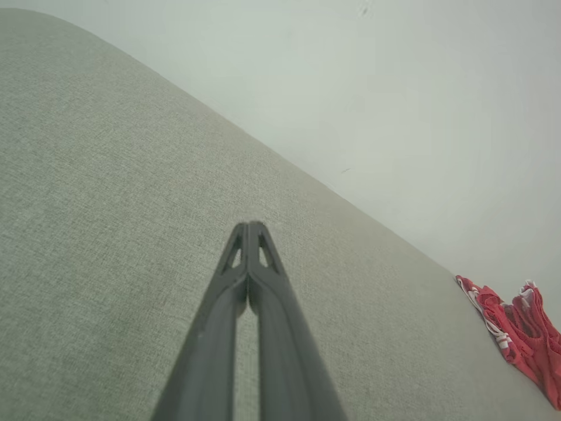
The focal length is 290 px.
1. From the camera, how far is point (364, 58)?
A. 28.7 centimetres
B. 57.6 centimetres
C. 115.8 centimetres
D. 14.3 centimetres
B
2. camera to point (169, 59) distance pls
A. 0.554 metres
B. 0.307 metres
A
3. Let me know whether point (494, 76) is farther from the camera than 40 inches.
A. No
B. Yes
A
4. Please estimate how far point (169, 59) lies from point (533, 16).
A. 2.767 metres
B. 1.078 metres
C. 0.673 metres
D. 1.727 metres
C
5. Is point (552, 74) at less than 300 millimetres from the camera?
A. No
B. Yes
A
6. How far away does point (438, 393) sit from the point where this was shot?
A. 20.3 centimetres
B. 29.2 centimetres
B
